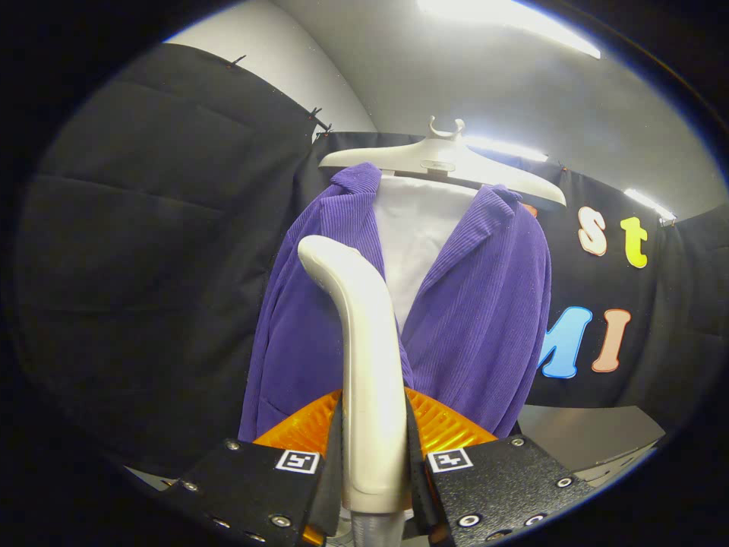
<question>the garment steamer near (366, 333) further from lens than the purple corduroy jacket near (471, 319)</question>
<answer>no</answer>
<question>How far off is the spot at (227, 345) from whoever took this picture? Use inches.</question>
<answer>The camera is separated from the spot at (227, 345) by 28.9 inches.</answer>
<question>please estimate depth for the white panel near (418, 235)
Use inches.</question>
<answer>From the lens, the white panel near (418, 235) is about 12.0 inches away.</answer>
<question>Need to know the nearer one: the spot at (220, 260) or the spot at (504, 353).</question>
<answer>Of the spot at (220, 260) and the spot at (504, 353), nearest the camera position is the spot at (504, 353).</answer>
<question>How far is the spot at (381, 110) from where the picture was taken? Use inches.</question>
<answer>The spot at (381, 110) appears at a camera distance of 111.8 inches.</answer>
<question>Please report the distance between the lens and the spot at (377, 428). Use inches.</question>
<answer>The estimated depth of the spot at (377, 428) from the camera is 3.4 inches.</answer>
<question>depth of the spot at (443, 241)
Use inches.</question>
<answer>The z-distance from the camera to the spot at (443, 241) is 11.4 inches.</answer>
